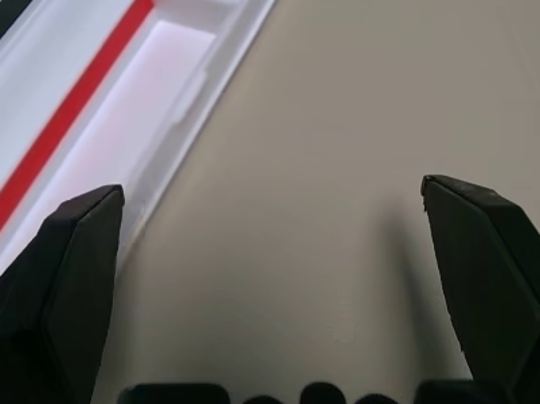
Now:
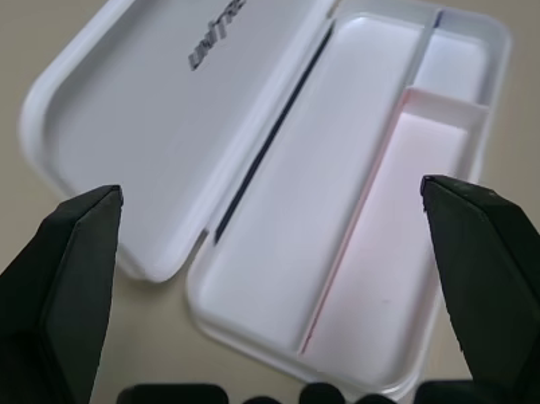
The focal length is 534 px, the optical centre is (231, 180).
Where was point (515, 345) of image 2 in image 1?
on the gripper
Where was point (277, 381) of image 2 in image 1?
hidden
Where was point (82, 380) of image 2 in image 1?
on the gripper
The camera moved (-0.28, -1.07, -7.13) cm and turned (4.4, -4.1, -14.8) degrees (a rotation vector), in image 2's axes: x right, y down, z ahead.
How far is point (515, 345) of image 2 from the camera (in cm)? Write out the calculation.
Same point in image 1: it moves with the camera, so can't triangulate
Estimated depth ≈ 8.3 cm
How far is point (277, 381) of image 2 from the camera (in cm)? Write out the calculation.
Same point in image 1: hidden, so can't triangulate
Estimated depth ≈ 17.9 cm
